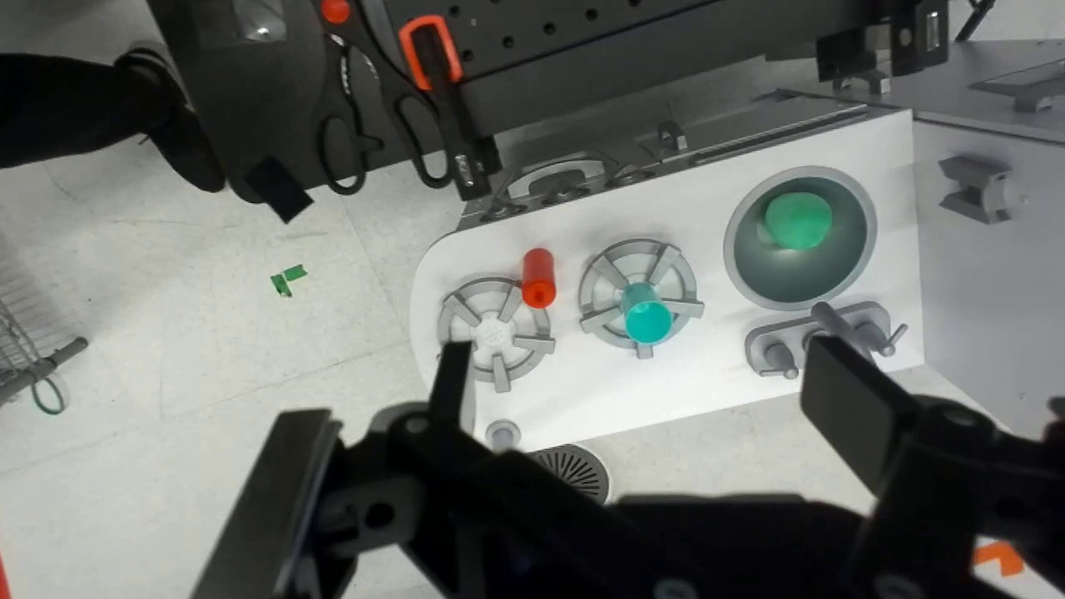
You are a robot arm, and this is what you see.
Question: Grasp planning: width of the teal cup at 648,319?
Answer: 46mm

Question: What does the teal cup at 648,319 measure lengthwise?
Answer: 75mm

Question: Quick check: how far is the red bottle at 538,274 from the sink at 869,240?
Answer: 383mm

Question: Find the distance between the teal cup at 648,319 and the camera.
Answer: 647mm

